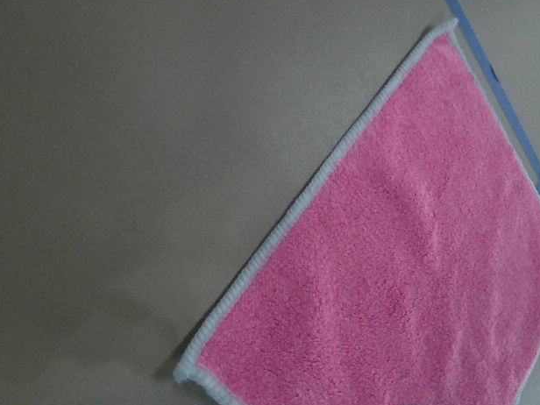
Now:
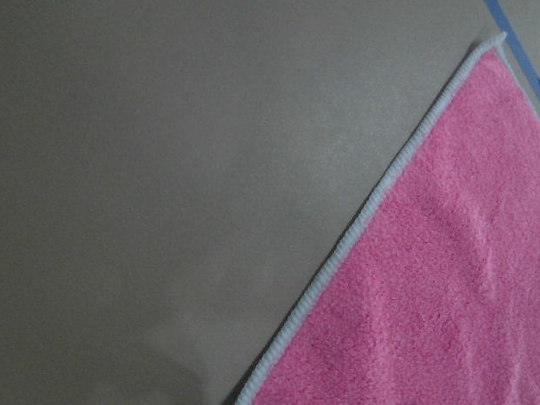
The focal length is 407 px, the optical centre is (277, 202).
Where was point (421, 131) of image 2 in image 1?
[372, 108]
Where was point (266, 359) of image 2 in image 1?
[215, 313]
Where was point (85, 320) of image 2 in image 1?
[42, 267]
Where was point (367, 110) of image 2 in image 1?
[320, 87]
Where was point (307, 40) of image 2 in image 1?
[262, 17]
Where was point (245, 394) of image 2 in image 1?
[194, 344]
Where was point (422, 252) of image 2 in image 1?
[370, 222]
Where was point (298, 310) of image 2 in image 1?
[248, 269]
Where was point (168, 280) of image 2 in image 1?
[123, 235]
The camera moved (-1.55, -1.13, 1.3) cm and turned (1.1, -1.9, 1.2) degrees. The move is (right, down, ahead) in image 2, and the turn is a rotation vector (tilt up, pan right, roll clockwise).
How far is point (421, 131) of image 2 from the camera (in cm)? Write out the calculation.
In image 1: (372, 108)
Lens distortion: small
Corrected for the turn = (372, 108) rotated by (-1.1, 1.9, -1.2) degrees = (384, 113)
Shift in x = 384 - 421 = -37 px
Pixels from centre = 384 - 277 = 107 px
Depth = (focal length · move right - pixels from centre · move ahead) / shift = (407 · (-1.55) - 107 · 1.3) / (-37) = (-630.85 - 139.1) / (-37) = -769.95 / (-37) = 20.8 cm
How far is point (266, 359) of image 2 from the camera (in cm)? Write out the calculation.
In image 1: (215, 313)
Lens distortion: small
Corrected for the turn = (215, 313) rotated by (-1.1, 1.9, -1.2) degrees = (231, 322)
Shift in y = 322 - 359 = -37 px
Pixels from centre = 322 - 202 = 120 px
Depth = (focal length · move down - pixels from centre · move ahead) / shift = (407 · (-1.13) - 120 · 1.3) / (-37) = (-459.91 - 156) / (-37) = -615.91 / (-37) = 16.6 cm
